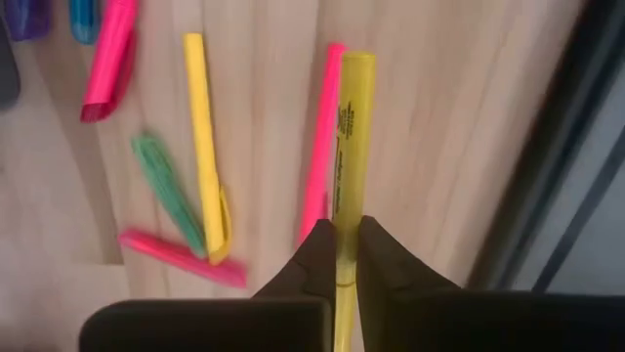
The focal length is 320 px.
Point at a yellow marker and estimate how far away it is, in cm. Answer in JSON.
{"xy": [218, 231], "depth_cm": 19.8}
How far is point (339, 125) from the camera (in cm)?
9.1
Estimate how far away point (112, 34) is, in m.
0.15
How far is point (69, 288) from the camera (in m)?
0.23
